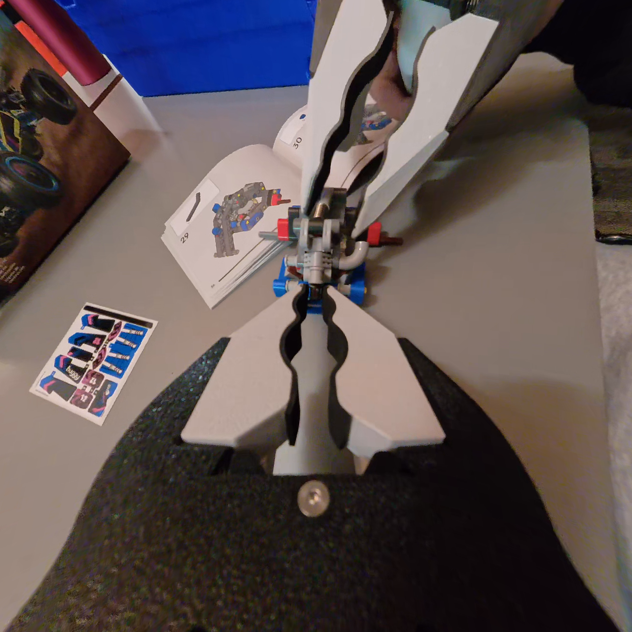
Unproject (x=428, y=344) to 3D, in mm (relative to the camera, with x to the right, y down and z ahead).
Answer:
(66, 17, 155)

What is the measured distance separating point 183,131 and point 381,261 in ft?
0.980

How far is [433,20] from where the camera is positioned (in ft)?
0.423

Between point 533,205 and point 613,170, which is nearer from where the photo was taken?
point 533,205

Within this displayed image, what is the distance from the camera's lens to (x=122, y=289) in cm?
23.0

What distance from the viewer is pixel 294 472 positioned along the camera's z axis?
5.70 inches

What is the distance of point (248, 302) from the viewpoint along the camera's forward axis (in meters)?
0.196

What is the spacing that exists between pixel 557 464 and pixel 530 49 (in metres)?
0.252

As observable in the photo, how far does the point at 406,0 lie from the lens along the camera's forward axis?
128 mm

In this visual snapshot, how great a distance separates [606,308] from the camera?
19.5 centimetres

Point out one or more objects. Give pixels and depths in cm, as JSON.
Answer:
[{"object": "part-built lego model", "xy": [318, 246], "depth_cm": 14.2}, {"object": "open instruction booklet", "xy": [232, 219], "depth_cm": 21.8}, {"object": "blue bin", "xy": [205, 44], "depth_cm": 28.2}]

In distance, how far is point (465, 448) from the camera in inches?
2.46

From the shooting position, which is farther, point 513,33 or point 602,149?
point 602,149

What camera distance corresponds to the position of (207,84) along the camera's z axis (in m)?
0.325

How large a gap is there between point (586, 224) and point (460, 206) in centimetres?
7.1

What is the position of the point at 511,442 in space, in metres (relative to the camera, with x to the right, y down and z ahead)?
(0.095, 0.061, 0.129)

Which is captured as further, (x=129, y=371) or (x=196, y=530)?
(x=129, y=371)

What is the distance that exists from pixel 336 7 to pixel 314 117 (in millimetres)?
44
